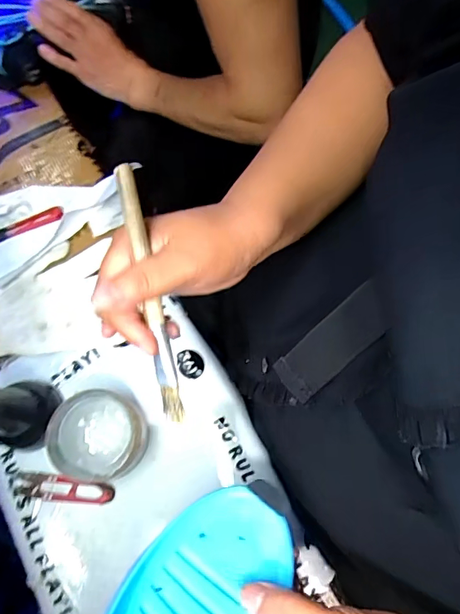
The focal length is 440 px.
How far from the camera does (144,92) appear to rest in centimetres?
61.6

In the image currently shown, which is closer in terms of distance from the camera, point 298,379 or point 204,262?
point 204,262

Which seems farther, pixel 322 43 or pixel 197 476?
pixel 322 43

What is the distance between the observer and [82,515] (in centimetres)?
42.7

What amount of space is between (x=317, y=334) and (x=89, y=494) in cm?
29.6

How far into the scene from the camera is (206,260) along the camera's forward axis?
0.256m

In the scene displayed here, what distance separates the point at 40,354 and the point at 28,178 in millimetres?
247

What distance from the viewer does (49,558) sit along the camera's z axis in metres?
0.414

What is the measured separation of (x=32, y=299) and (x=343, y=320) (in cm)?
37.3

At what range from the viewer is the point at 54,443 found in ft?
1.338

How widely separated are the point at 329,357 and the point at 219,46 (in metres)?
0.429

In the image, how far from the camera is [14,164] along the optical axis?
58.4 cm

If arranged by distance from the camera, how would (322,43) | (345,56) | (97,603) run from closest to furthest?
(345,56), (97,603), (322,43)

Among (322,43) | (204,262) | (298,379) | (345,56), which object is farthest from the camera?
(322,43)

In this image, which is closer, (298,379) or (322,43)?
(298,379)

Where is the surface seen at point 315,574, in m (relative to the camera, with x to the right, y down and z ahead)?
(0.080, 0.250, 0.412)

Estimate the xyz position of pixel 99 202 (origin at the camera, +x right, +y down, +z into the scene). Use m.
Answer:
(-0.160, -0.128, 0.542)

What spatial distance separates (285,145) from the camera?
1.036 ft

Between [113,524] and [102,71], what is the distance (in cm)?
59.1

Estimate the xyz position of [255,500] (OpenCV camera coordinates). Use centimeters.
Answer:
(1.7, 13.1, 29.7)

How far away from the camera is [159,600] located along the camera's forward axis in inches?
10.16

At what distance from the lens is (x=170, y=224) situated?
268 millimetres

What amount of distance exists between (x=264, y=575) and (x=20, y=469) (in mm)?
287
